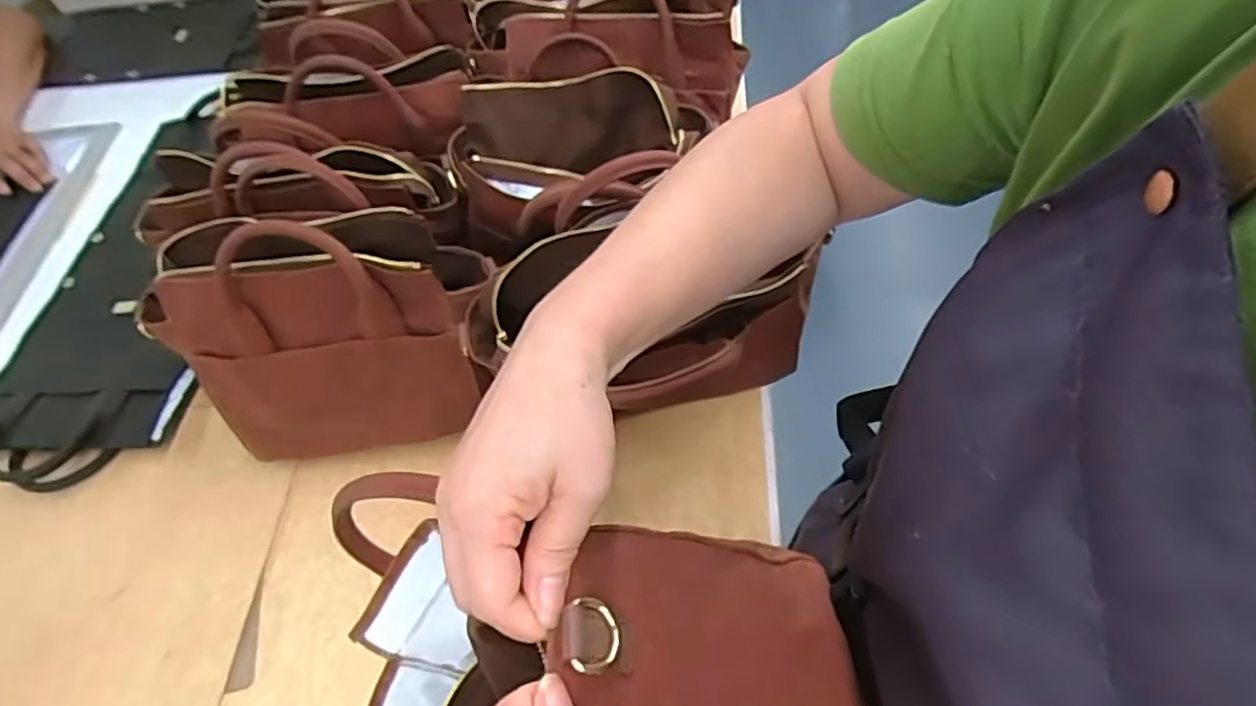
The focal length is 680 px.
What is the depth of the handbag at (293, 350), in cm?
59.5
